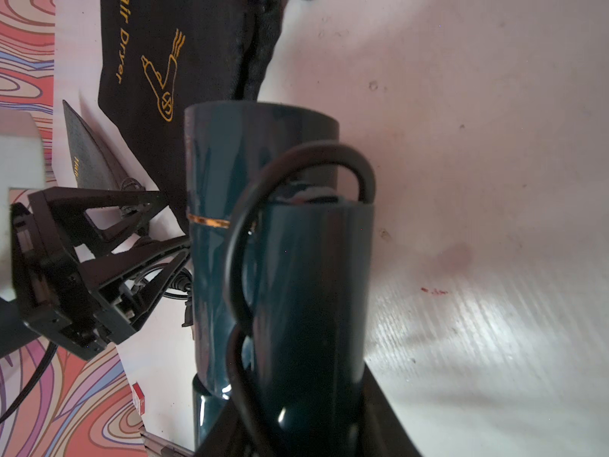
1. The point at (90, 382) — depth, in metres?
The depth of the point at (90, 382) is 0.650 metres.
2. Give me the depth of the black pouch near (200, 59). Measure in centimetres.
In this image, the depth of the black pouch near (200, 59) is roughly 19.7 centimetres.
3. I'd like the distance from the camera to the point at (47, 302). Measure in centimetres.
The point at (47, 302) sits 15.7 centimetres from the camera.
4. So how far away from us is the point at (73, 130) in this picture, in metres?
The z-distance from the camera to the point at (73, 130) is 0.415 metres.
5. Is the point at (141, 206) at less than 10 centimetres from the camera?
No.
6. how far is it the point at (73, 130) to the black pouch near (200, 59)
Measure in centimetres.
Taking depth into account, the point at (73, 130) and the black pouch near (200, 59) are 36.5 centimetres apart.
